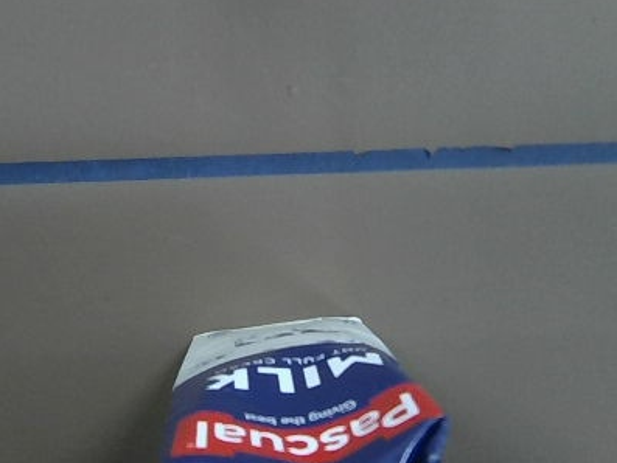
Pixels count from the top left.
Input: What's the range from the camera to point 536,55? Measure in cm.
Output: 32.5 centimetres.
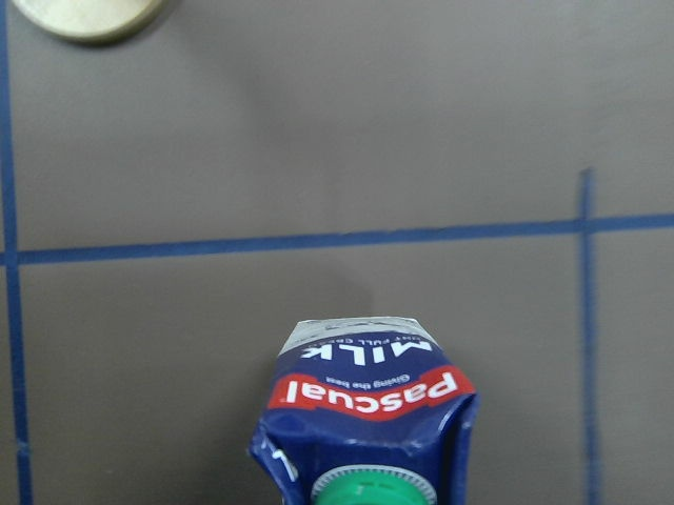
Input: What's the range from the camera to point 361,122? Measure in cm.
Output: 33.6 centimetres.
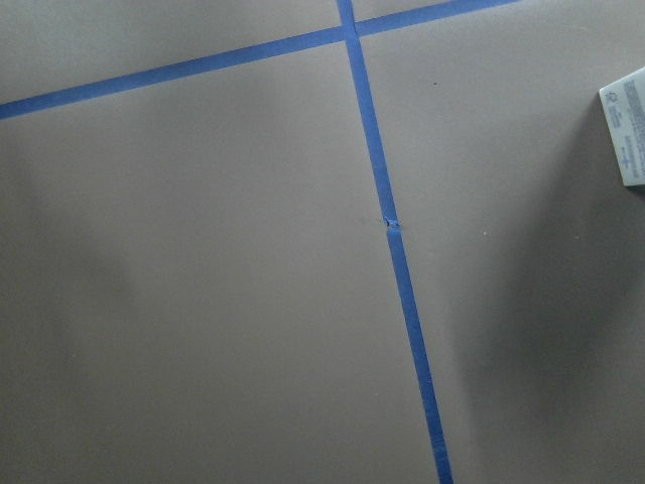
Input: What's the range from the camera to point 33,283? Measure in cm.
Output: 32.1 centimetres.
